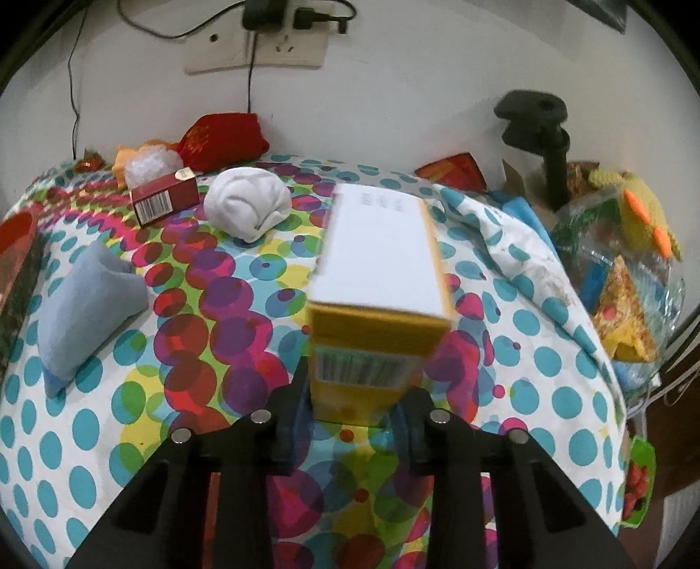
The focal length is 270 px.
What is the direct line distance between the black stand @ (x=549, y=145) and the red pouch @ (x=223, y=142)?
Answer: 0.339 m
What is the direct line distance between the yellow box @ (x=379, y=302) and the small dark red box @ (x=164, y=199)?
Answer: 0.220 m
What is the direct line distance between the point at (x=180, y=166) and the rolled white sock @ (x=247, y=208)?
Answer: 0.138 m
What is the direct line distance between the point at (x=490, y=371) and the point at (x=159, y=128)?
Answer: 0.446 m
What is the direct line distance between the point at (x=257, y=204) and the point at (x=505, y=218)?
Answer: 0.194 m
